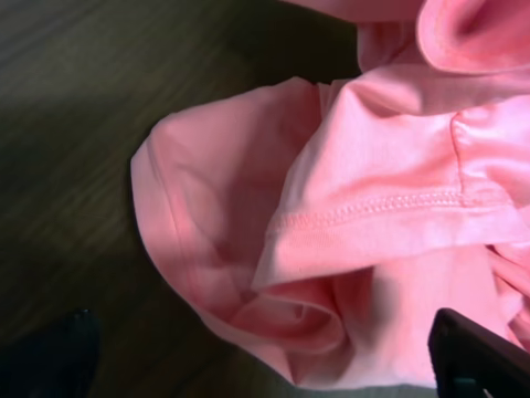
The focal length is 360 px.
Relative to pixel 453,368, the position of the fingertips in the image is higher.
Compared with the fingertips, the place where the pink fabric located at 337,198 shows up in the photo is higher.
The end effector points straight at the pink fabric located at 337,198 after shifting 2.6 cm right and 2.1 cm up.
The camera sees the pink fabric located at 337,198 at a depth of 11.8 cm.
